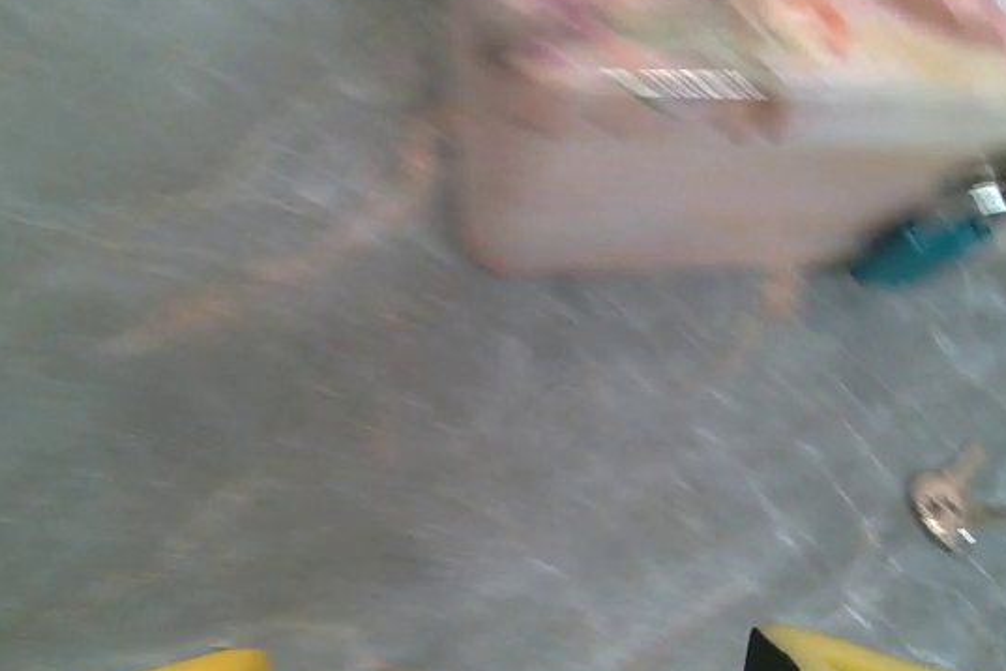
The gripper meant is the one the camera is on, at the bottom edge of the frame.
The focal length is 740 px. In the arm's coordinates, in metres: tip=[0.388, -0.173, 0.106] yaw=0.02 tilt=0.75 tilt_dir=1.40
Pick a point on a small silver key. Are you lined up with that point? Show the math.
Small silver key: at (948, 514)
Going straight down, the gripper lands at: (449, 638)
Error right in the image ≈ 0.141 m
Error up in the image ≈ 0.030 m
Image right, in the arm's axes = (cos(yaw), sin(yaw)) = (cos(0.02), sin(0.02)) = (1.000, 0.020)
Image up, in the arm's axes = (-sin(yaw), cos(yaw)) = (-0.020, 1.000)
Move = error right * image right + error up * image up = 0.141 * (1.000, 0.020) + 0.030 * (-0.020, 1.000) = (0.140, 0.033) m
Target = tip + move = (0.388, -0.173) + (0.140, 0.033) = (0.528, -0.140) m
Distance to move = sqrt(0.140^2 + 0.033^2) = 0.144 m
Lined up (within 0.02 m)? 0.144 >= 0.02, so no
